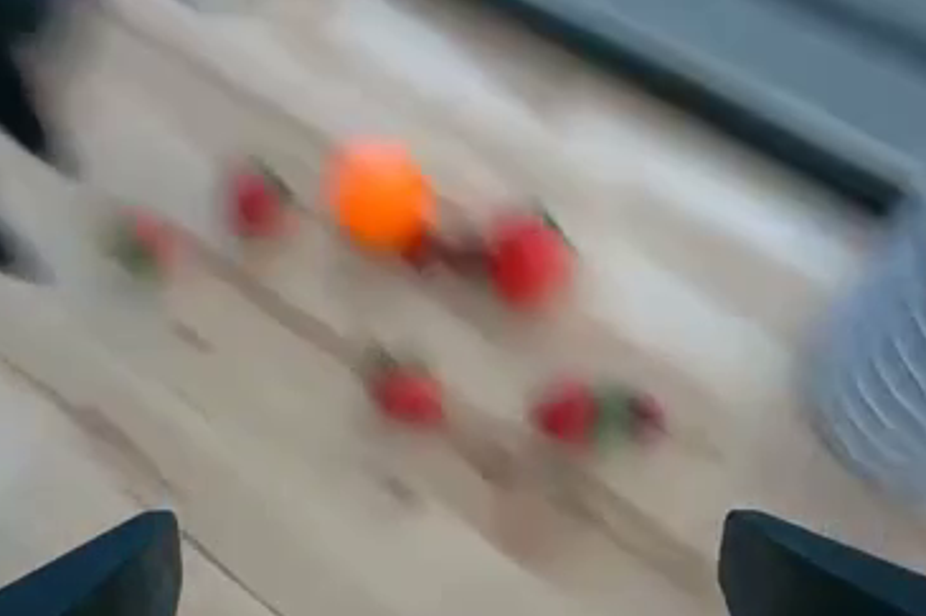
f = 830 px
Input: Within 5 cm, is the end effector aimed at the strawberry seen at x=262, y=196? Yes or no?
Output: No.
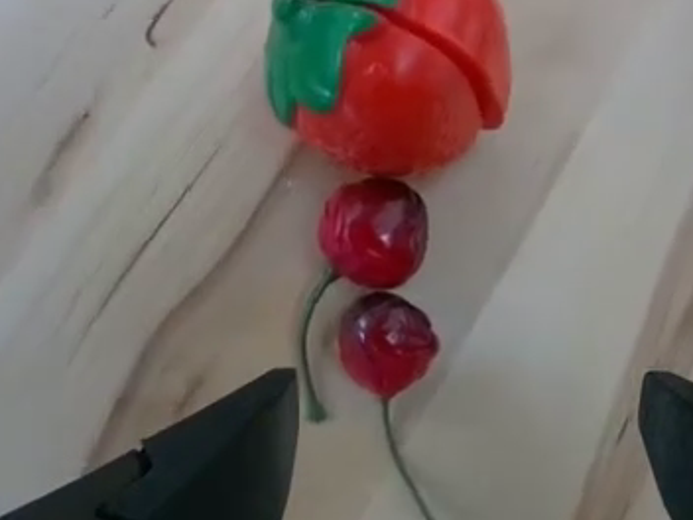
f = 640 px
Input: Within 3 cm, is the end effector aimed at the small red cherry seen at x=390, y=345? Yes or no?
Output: Yes.
